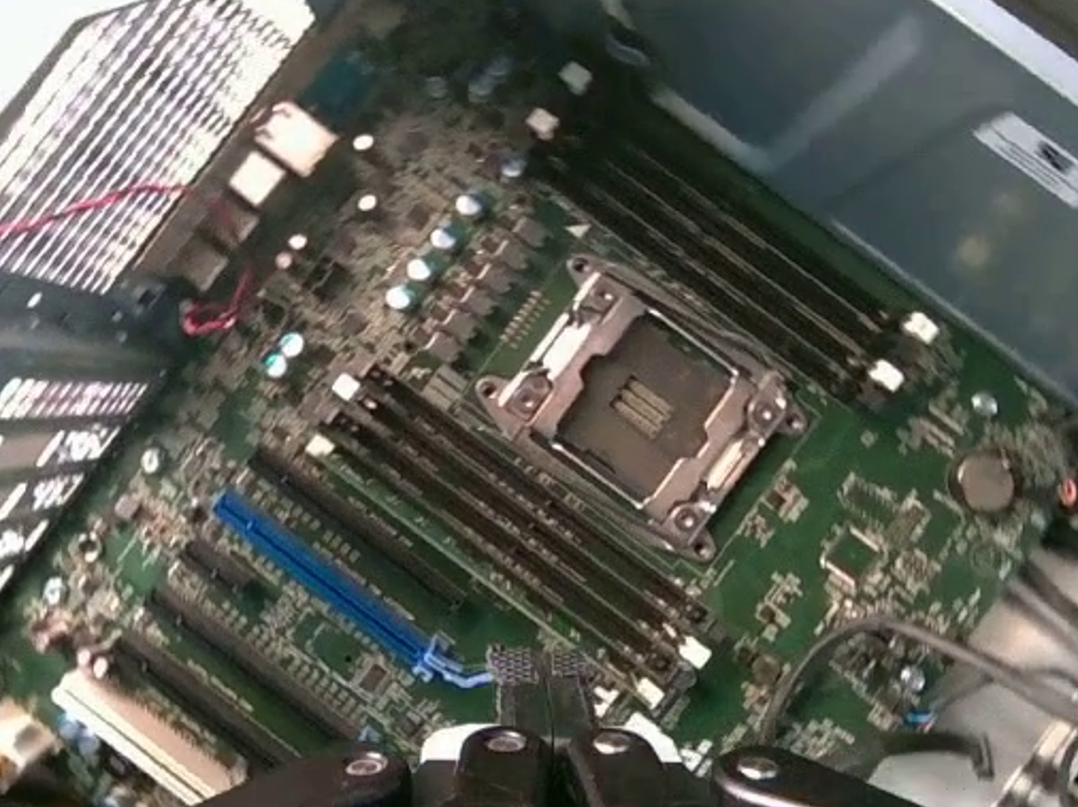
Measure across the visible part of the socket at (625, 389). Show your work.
Real span: about 8.6 cm
Opposite edges: (547, 335), (746, 474)
Span in pixels = sqrt((746 - 547)^2 + (474 - 335)^2) = 243 px
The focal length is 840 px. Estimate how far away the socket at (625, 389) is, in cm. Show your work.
Depth = focal length * real span / span in pixels = 840 * 8.6 / 243 = 29.7 cm
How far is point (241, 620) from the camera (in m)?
0.301
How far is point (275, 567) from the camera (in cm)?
30.2
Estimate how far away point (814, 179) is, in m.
0.280
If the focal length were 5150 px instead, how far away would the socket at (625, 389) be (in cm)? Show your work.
Depth = focal length * real span / span in pixels = 5150 * 8.6 / 243 = 182.3 cm
